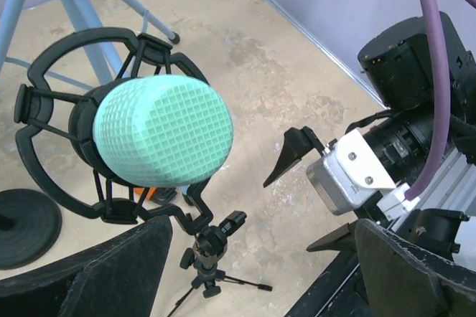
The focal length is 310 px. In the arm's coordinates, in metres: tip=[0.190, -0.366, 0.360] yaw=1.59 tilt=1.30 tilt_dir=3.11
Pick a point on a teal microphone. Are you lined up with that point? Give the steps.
Teal microphone: pixel (162, 132)
Where the gripper would land if lowered straight down: (222, 289)
Gap right in the picture ≈ -0.042 m
Gap up in the picture ≈ 0.011 m
Picture right, in the arm's axes = (cos(yaw), sin(yaw)) = (cos(1.59), sin(1.59)) = (-0.019, 1.000)
Picture up, in the arm's axes = (-sin(yaw), cos(yaw)) = (-1.000, -0.019)
Move = gap right * picture right + gap up * picture up = -0.042 * (-0.019, 1.000) + 0.011 * (-1.000, -0.019) = (-0.010, -0.042) m
New position = tip + move = (0.190, -0.366) + (-0.010, -0.042) = (0.180, -0.408) m
Distance to move = sqrt((-0.010)^2 + (-0.042)^2) = 0.043 m
Lined up (within 0.02 m)? 0.043 >= 0.02, so no
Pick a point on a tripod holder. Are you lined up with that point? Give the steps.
Tripod holder: pixel (207, 251)
Where the gripper would land if lowered straight down: (222, 289)
Gap right in the picture ≈ -0.025 m
Gap up in the picture ≈ -0.005 m (as if seen from straight overhead; perspective puts the point's pixel above the landing spot)
Picture right, in the arm's axes = (cos(yaw), sin(yaw)) = (cos(1.59), sin(1.59)) = (-0.019, 1.000)
Picture up, in the arm's axes = (-sin(yaw), cos(yaw)) = (-1.000, -0.019)
Move = gap right * picture right + gap up * picture up = -0.025 * (-0.019, 1.000) + (-0.005) * (-1.000, -0.019) = (0.005, -0.025) m
New position = tip + move = (0.190, -0.366) + (0.005, -0.025) = (0.195, -0.391) m
Distance to move = sqrt(0.005^2 + (-0.025)^2) = 0.025 m
Lined up (within 0.02 m)? 0.025 >= 0.02, so no
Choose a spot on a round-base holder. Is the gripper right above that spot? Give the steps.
Round-base holder: pixel (13, 228)
Where the gripper would land if lowered straight down: (222, 289)
Gap right in the picture ≈ -0.282 m
Gap up in the picture ≈ 0.064 m
Picture right, in the arm's axes = (cos(yaw), sin(yaw)) = (cos(1.59), sin(1.59)) = (-0.019, 1.000)
Picture up, in the arm's axes = (-sin(yaw), cos(yaw)) = (-1.000, -0.019)
Move = gap right * picture right + gap up * picture up = -0.282 * (-0.019, 1.000) + 0.064 * (-1.000, -0.019) = (-0.059, -0.283) m
New position = tip + move = (0.190, -0.366) + (-0.059, -0.283) = (0.131, -0.649) m
Distance to move = sqrt((-0.059)^2 + (-0.283)^2) = 0.289 m
Lined up (within 0.02 m)? 0.289 >= 0.02, so no
